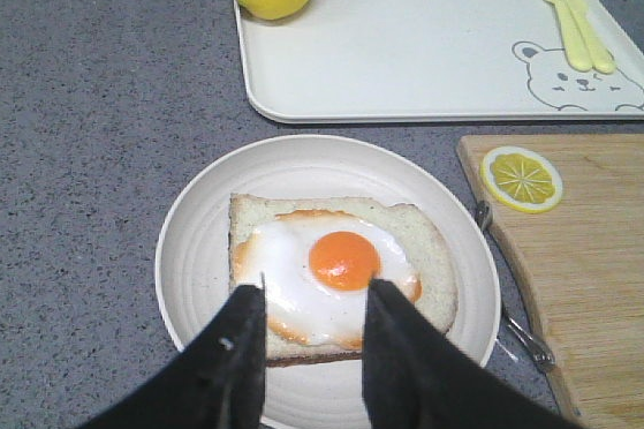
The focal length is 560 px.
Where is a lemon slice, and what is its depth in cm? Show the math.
Pixel: (523, 180)
Edge pixels: (482, 163), (561, 195)
Span in the image = sqrt((561 - 482)**2 + (195 - 163)**2) = 85 px
True span ~ 5.8 cm
Depth = focal length * true span / span in the image = 560 * 5.8 / 85 = 38.2 cm
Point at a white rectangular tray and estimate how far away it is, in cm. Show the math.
Pixel: (431, 32)
Edge pixels: (239, 32), (620, 28)
Span in the image = sqrt((620 - 239)**2 + (32 - 28)**2) = 381 px
True span ~ 37.5 cm
Depth = focal length * true span / span in the image = 560 * 37.5 / 381 = 55.1 cm
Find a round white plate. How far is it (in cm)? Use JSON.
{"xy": [313, 401], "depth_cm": 29.7}
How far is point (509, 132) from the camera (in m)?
0.46
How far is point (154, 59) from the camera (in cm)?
45.2
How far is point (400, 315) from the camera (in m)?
0.10
